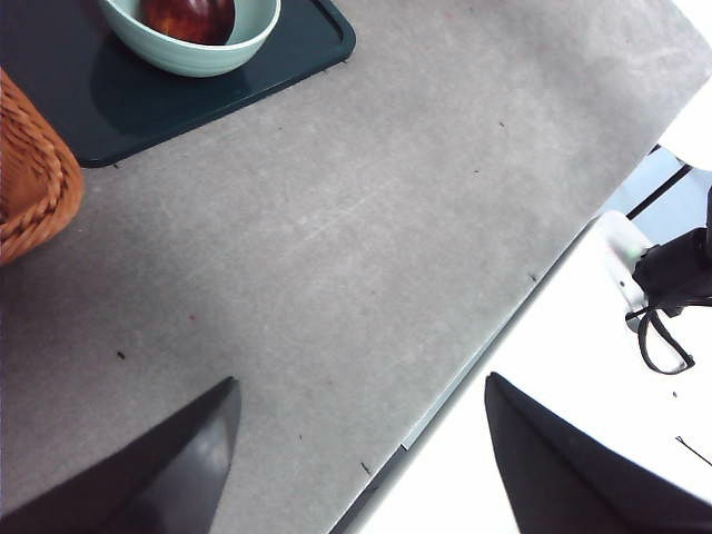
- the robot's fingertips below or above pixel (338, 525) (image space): above
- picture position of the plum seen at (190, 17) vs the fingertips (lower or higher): higher
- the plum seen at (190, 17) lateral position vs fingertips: 11.4 cm left
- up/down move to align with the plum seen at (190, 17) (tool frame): 10.8 cm up
